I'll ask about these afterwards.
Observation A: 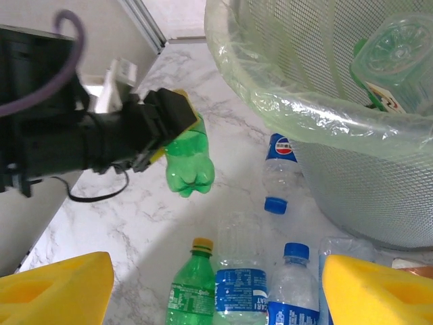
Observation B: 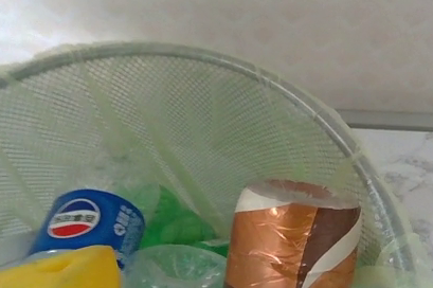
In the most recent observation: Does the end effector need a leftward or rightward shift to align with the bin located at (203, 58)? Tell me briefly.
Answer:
For the bin located at (203, 58), it's left.
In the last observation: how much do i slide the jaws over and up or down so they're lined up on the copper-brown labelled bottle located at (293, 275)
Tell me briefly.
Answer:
You'd go 0.2 inches right and 2.3 inches down.
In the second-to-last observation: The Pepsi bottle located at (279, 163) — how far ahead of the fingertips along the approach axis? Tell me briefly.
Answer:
Looks like 10.8 inches.
